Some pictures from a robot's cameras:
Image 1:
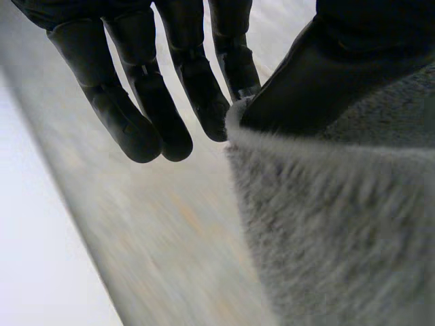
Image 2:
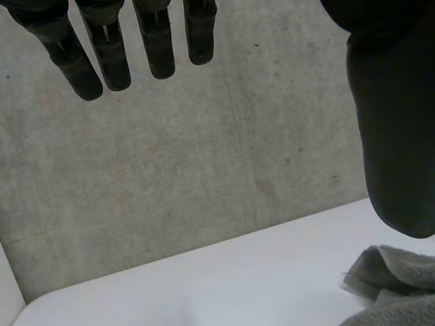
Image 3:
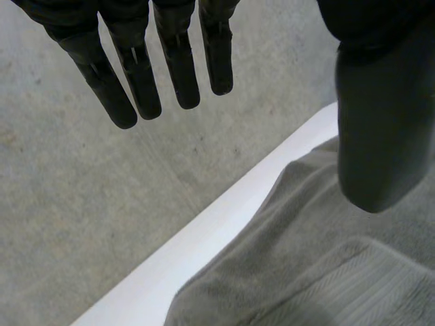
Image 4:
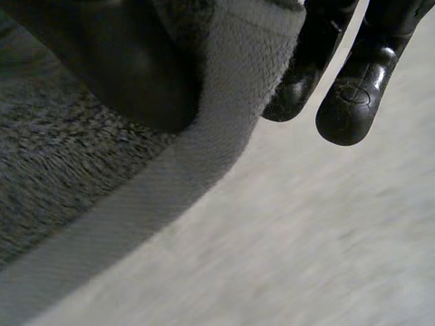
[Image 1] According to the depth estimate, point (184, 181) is 58.2 cm from the camera.
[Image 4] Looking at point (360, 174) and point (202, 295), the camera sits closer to point (202, 295).
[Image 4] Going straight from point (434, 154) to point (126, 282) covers 59.4 cm.
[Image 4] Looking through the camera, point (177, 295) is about 52.1 cm away.
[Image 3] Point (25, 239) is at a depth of 56.0 cm.
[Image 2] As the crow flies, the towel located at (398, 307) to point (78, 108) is 64.1 cm.
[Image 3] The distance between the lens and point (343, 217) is 35.5 cm.
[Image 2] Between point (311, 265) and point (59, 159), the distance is 54.6 cm.
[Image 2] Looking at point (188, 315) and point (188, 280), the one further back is point (188, 280).
